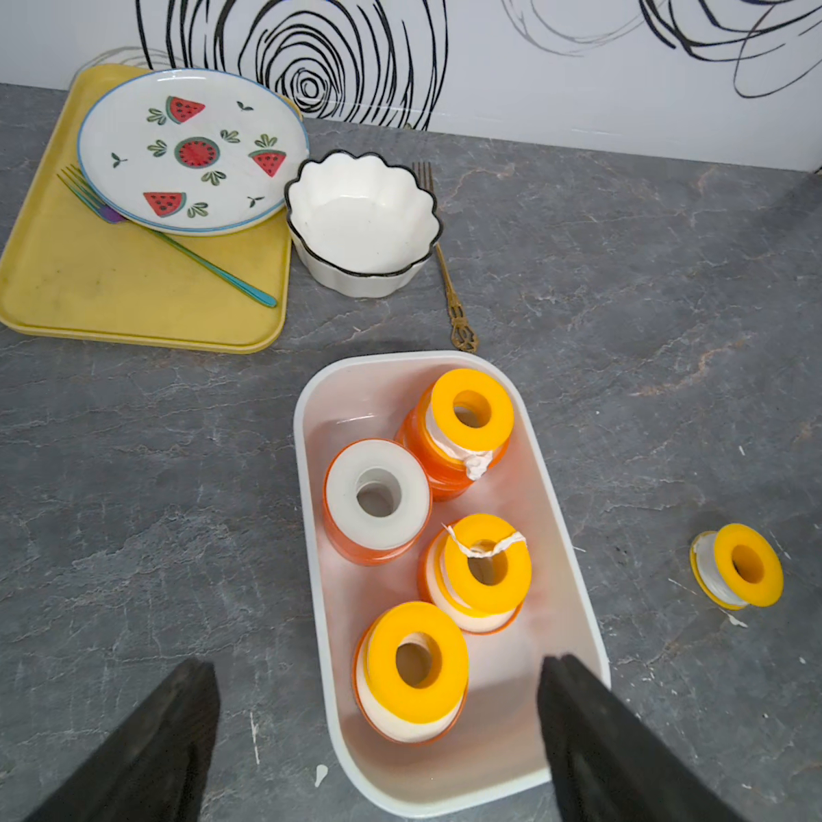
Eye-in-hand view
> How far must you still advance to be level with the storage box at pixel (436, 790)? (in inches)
It's 3 in.
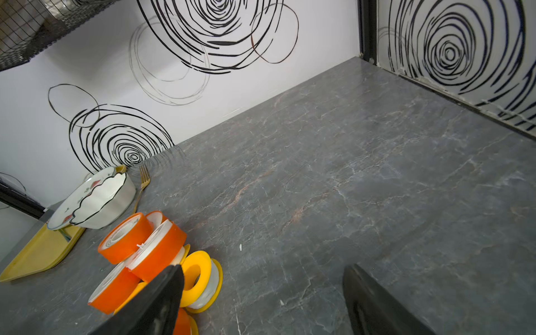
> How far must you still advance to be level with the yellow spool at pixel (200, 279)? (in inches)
It's 3 in.
